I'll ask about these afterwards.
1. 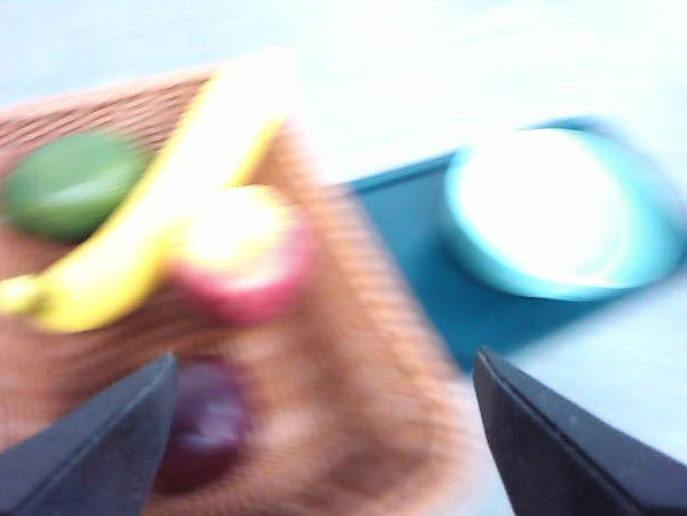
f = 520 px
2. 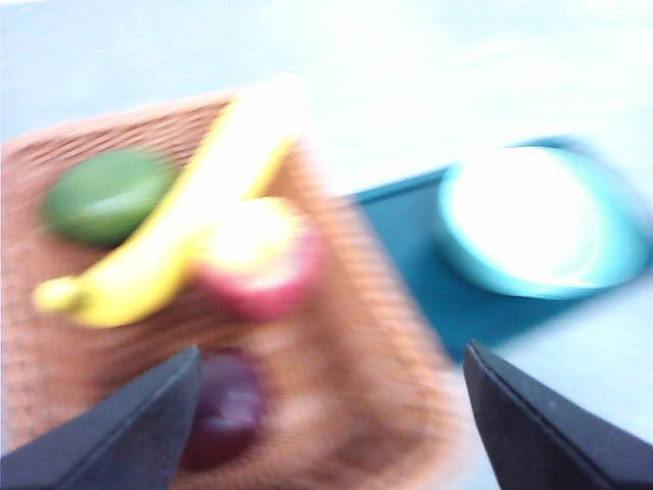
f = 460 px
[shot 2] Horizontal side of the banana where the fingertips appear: right
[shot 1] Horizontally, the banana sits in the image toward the left.
